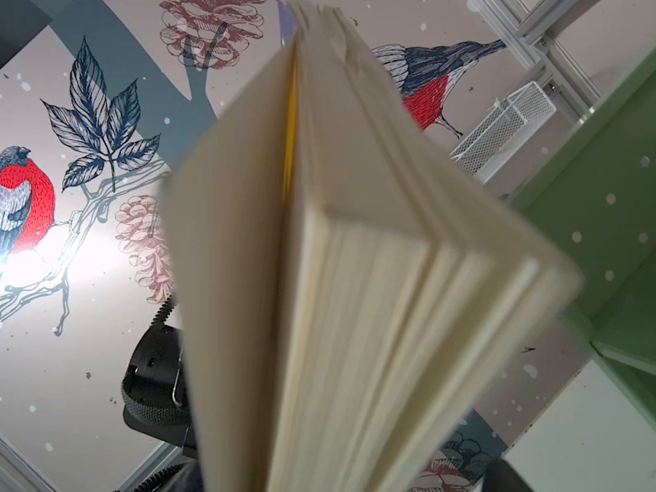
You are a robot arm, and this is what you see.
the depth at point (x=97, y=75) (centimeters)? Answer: 64.6cm
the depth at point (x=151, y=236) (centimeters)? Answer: 65.1cm
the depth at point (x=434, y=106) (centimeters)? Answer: 66.0cm
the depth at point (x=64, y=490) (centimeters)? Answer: 64.2cm
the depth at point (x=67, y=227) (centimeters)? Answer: 64.6cm
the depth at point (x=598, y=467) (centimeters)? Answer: 46.4cm
